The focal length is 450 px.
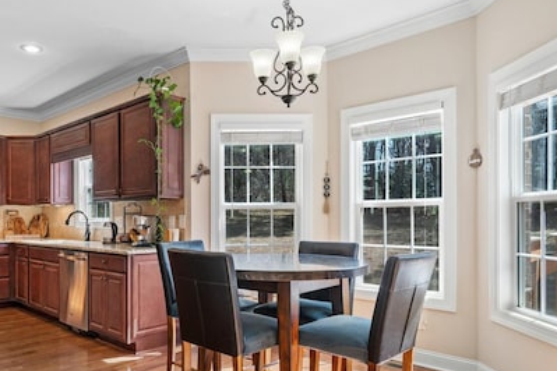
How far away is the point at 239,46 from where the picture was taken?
412 cm

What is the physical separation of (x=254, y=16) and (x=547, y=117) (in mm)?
2106

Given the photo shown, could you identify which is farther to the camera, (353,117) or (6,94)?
(6,94)

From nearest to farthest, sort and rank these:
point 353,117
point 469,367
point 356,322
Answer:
point 356,322 → point 469,367 → point 353,117

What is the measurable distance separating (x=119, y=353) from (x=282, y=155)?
89.4 inches

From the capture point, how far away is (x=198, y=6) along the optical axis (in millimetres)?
3363

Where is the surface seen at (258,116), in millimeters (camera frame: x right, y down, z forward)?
(-192, -617, 4103)

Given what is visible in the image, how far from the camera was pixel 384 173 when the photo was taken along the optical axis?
3.96 m

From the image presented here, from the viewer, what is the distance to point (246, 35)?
3.91 m

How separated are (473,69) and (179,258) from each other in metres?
2.61

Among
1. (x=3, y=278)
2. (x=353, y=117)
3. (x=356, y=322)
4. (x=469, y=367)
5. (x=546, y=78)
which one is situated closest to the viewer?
(x=356, y=322)

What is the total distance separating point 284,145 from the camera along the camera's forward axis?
418 cm

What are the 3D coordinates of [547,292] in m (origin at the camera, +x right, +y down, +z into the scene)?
(1.60, 0.65, 2.87)

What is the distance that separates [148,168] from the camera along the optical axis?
13.4 ft

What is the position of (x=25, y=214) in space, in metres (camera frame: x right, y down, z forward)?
(-3.64, 0.41, 6.03)

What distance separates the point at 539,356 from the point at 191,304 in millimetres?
2090

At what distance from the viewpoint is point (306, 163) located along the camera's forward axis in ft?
13.5

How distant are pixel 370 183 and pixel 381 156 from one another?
0.24m

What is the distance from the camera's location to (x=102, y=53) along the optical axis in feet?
13.7

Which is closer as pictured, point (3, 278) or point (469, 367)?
point (469, 367)

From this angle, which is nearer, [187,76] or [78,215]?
[187,76]

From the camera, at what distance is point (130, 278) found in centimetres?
363

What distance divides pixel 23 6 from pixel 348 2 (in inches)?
93.7
